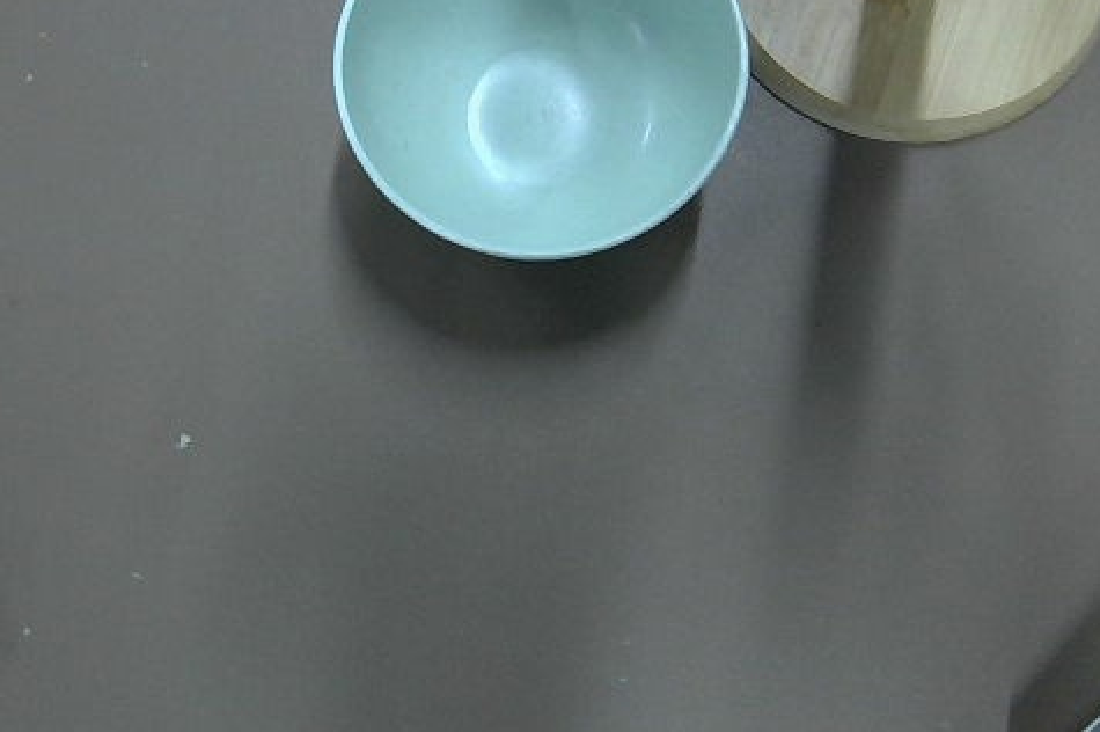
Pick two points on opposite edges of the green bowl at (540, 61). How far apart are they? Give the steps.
True size ≈ 13.3 cm
Edge pixels: (334, 64), (746, 64)
Size in the image = 746 - 334 = 412 px
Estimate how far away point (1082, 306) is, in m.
0.372
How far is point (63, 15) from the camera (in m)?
0.422
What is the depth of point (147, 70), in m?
0.415
